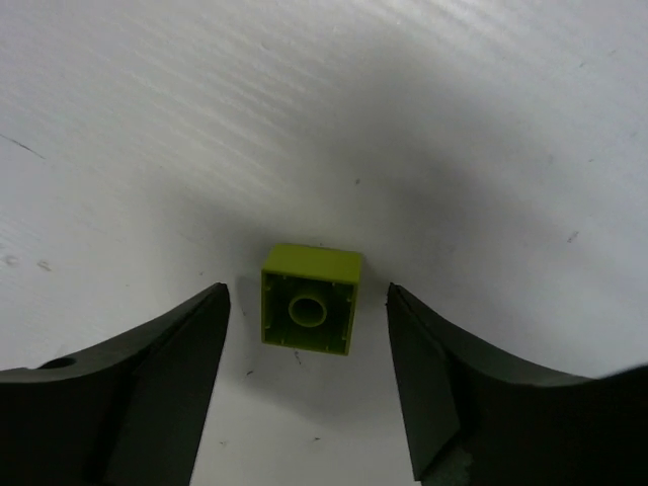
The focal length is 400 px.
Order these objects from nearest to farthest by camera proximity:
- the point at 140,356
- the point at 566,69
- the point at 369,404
the point at 140,356
the point at 566,69
the point at 369,404

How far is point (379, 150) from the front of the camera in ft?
0.42

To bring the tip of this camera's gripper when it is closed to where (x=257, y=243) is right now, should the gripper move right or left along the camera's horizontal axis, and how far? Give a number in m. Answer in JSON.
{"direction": "left", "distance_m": 0.019}

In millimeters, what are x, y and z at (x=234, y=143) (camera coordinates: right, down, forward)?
(-30, -35, 132)

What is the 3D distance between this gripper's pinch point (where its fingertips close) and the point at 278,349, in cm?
3.8

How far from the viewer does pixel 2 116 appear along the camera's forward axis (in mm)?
138

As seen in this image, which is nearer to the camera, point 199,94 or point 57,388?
point 57,388

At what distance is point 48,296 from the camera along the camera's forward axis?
0.17 meters

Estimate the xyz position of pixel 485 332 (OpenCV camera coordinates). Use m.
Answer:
(0.063, 0.033, 0.154)

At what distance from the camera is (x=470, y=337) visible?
9.4 cm

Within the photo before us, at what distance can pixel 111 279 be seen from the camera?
0.17 metres

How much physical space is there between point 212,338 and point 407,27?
11.1cm

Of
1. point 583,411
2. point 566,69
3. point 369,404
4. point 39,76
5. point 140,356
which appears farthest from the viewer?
point 369,404

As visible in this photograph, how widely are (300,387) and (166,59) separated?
0.14m

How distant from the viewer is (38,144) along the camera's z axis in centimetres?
14.1

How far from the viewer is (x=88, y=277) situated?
16.7 cm

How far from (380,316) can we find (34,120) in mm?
144

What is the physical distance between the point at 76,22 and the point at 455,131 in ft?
0.40

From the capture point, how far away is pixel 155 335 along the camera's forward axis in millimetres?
93

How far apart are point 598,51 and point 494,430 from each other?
10.7 cm

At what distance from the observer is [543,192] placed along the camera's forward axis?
12.6 cm

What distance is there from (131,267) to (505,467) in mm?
150

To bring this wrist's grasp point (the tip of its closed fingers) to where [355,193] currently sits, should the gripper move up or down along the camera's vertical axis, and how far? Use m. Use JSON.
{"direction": "up", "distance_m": 0.035}

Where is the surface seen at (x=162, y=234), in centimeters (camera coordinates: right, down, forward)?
(-6.2, -0.6, 15.2)

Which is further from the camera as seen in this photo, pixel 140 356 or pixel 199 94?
pixel 199 94

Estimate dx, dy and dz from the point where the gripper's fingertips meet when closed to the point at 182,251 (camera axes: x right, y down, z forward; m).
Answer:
(-0.049, -0.016, 0.005)
